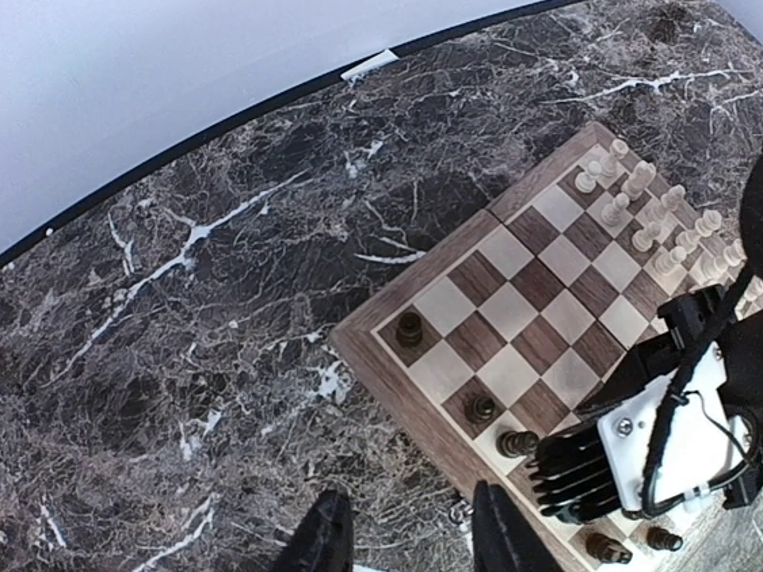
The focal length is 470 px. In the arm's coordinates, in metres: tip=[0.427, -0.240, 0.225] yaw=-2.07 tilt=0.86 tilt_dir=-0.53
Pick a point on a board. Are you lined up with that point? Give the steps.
Board: at (531, 300)
Going straight down, the gripper lands at: (400, 479)
Offset right in the picture ≈ 0.089 m
Offset up in the picture ≈ 0.114 m
Picture right, in the arm's axes = (cos(yaw), sin(yaw)) = (cos(-2.07), sin(-2.07)) = (-0.479, -0.878)
Picture up, in the arm's axes = (-sin(yaw), cos(yaw)) = (0.878, -0.479)
Move = offset right * picture right + offset up * picture up = 0.089 * (-0.479, -0.878) + 0.114 * (0.878, -0.479) = (0.057, -0.133) m
Goal = tip + move = (0.427, -0.240) + (0.057, -0.133) = (0.484, -0.373) m
Distance to move = sqrt(0.057^2 + (-0.133)^2) = 0.145 m
Lined up (within 0.02 m)? 0.145 >= 0.02, so no
